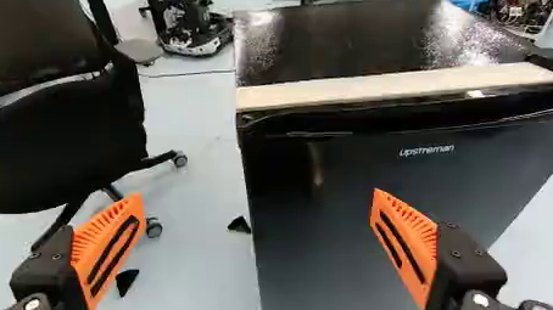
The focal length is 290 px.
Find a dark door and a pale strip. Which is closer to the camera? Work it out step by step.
Dark door: at (345, 208), depth ≈ 43.4 cm
Pale strip: at (398, 88), depth ≈ 36.3 cm
Compare the depths: 36.3 < 43.4
Closer to the camera: pale strip
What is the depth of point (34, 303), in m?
0.101
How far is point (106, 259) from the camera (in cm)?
13.8
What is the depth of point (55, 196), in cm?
74.8
